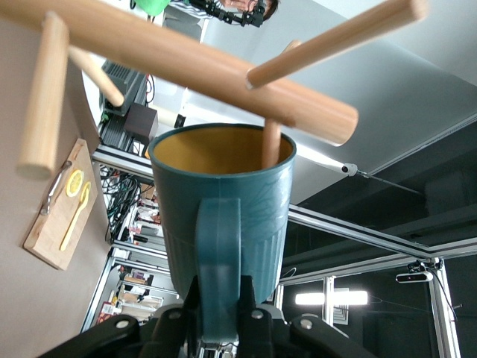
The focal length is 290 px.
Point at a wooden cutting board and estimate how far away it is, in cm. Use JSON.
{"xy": [43, 240], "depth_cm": 54.9}
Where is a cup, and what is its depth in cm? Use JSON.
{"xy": [224, 205], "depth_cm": 12.1}
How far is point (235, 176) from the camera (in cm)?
12.1
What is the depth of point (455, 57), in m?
2.291
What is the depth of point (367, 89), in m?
2.735
